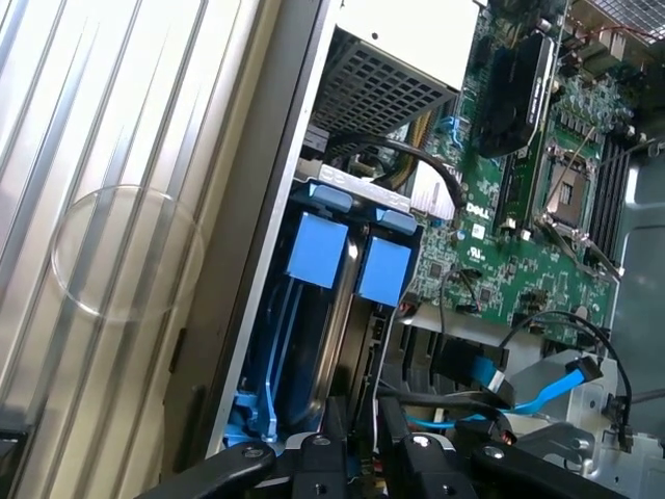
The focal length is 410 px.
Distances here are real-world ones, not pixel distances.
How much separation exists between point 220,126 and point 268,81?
8.8 centimetres

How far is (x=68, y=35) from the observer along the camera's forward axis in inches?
10.87

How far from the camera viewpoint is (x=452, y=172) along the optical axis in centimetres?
35.1

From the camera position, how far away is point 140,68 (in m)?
0.29

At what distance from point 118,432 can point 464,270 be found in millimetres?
298

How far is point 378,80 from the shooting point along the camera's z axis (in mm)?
189

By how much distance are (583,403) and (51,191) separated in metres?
0.41

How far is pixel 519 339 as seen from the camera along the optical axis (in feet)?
1.33

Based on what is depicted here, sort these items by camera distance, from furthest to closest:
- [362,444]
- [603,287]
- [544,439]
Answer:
1. [603,287]
2. [544,439]
3. [362,444]

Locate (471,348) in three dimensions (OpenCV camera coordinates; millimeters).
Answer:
(49, 33, 143)

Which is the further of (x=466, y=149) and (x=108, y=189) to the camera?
(x=466, y=149)

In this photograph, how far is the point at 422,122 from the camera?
255 millimetres

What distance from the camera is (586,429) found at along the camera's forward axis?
0.992ft

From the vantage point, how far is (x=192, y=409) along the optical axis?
0.14 metres

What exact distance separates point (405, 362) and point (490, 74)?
27.5 centimetres

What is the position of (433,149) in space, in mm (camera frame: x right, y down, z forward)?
(89, -92, 356)

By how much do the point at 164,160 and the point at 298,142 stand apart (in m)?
0.19

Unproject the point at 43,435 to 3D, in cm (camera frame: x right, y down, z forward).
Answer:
(-18.9, 11.8, 26.5)

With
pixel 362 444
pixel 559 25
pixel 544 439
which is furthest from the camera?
pixel 559 25

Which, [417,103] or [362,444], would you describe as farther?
[417,103]

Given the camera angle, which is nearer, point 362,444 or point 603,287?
point 362,444

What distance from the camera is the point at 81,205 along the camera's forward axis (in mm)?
277

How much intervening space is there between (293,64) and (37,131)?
0.21 meters
